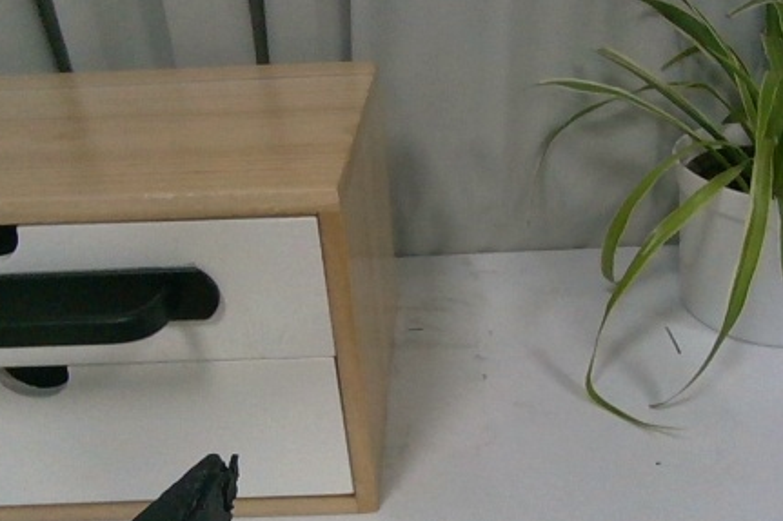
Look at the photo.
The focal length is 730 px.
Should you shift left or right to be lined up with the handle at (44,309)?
left
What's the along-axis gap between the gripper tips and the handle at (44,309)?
approx. 21.2 centimetres
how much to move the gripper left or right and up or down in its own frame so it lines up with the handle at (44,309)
left by 19.3 centimetres, down by 10.4 centimetres
